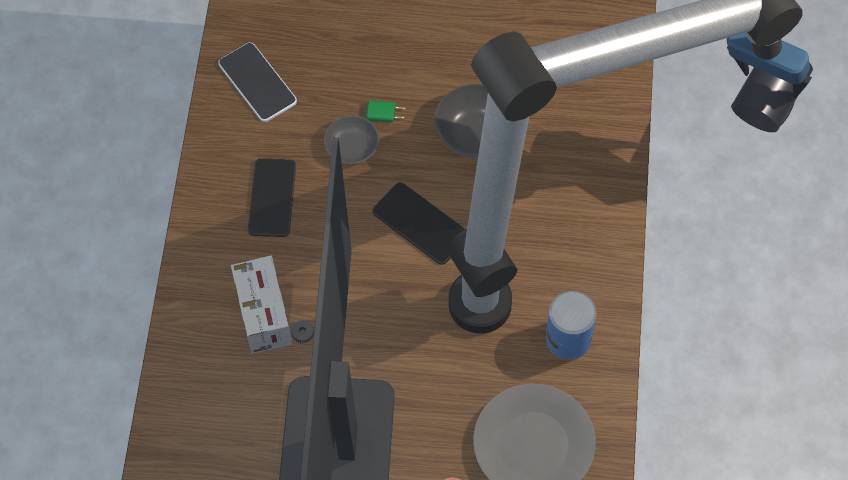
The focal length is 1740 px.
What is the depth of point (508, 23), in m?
3.086
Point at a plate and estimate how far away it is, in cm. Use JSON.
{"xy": [534, 435], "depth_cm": 273.9}
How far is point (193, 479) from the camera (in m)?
2.719
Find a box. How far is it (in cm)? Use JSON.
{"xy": [261, 304], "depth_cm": 276.7}
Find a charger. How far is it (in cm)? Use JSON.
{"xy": [382, 111], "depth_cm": 298.9}
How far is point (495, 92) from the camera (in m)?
2.220
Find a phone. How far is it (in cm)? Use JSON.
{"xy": [257, 82], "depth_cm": 302.9}
